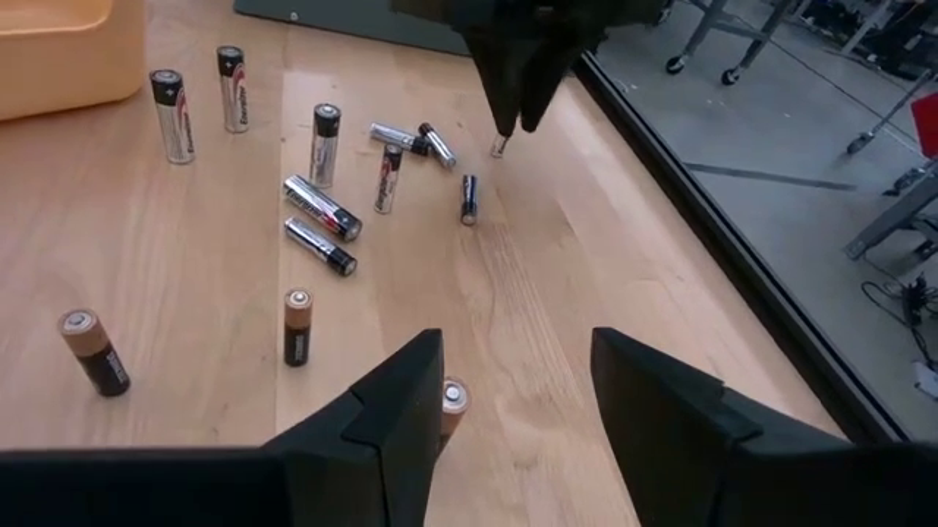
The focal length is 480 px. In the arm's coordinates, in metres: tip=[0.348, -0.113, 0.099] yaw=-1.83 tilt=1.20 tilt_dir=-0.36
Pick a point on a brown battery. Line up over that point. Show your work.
Brown battery: at (455, 387)
Spot straight below the gripper: (422, 513)
Error right in the image ≈ -0.001 m
Error up in the image ≈ 0.024 m
Image right, in the arm's axes = (cos(yaw), sin(yaw)) = (cos(-1.83), sin(-1.83)) = (-0.256, -0.967)
Image up, in the arm's axes = (-sin(yaw), cos(yaw)) = (0.967, -0.256)
Move = error right × image right + error up × image up = -0.001 × (-0.256, -0.967) + 0.024 × (0.967, -0.256) = (0.023, -0.005) m
Target = tip + move = (0.348, -0.113) + (0.023, -0.005) = (0.371, -0.118) m
Length of the move = √(0.023² + (-0.005)²) = 0.024 m
Lined up already (within 0.02 m)? 0.024 ≥ 0.02, so no
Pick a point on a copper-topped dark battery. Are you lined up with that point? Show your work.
Copper-topped dark battery: at (298, 302)
Spot straight below the gripper: (422, 513)
Error right in the image ≈ -0.060 m
Error up in the image ≈ 0.052 m
Image right, in the arm's axes = (cos(yaw), sin(yaw)) = (cos(-1.83), sin(-1.83)) = (-0.256, -0.967)
Image up, in the arm's axes = (-sin(yaw), cos(yaw)) = (0.967, -0.256)
Move = error right × image right + error up × image up = -0.060 × (-0.256, -0.967) + 0.052 × (0.967, -0.256) = (0.066, 0.045) m
Target = tip + move = (0.348, -0.113) + (0.066, 0.045) = (0.414, -0.068) m
Length of the move = √(0.066² + 0.045²) = 0.080 m
Lined up (within 0.02 m)? 0.080 ≥ 0.02, so no
